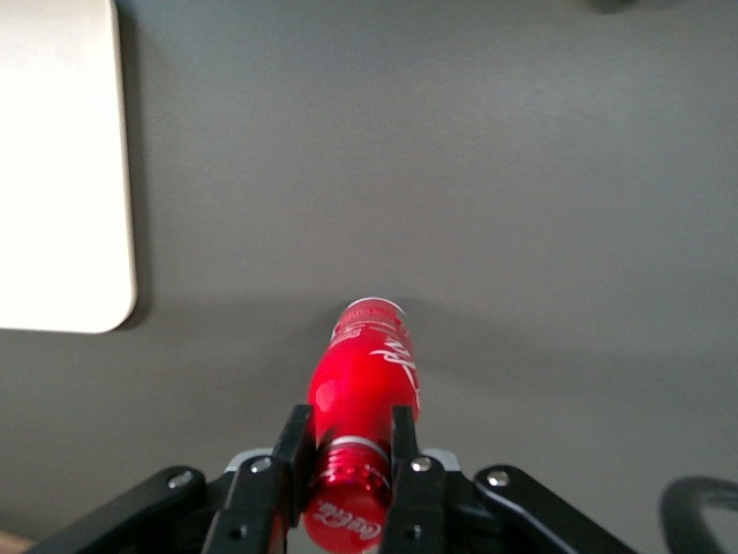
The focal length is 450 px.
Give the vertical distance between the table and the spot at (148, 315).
0 mm
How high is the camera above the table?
329 mm
